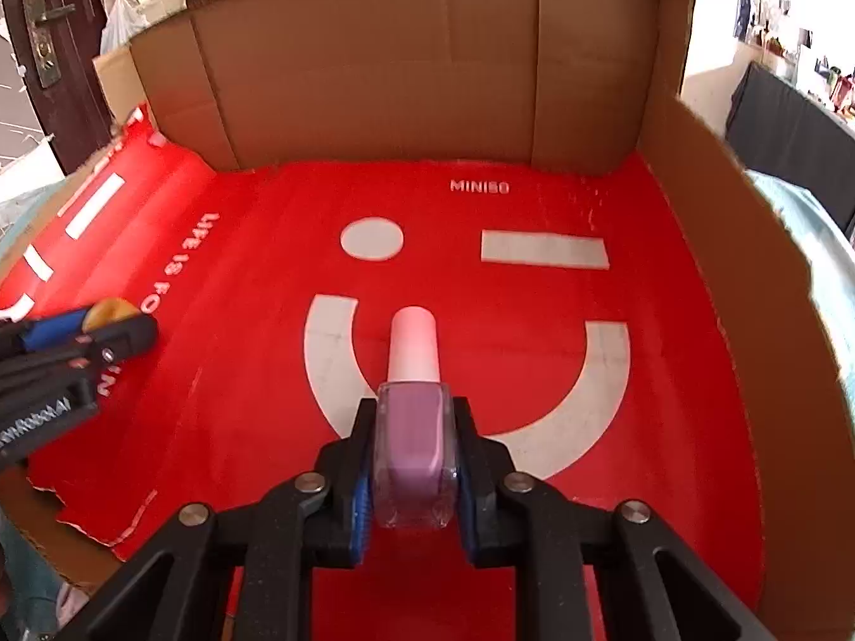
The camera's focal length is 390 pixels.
How wide does the hand have to open to take the polish bottle near (413, 441) (cm)? -> 2cm
Along the viewing direction, how far away is the polish bottle near (413, 441) (cm)? -> 9cm
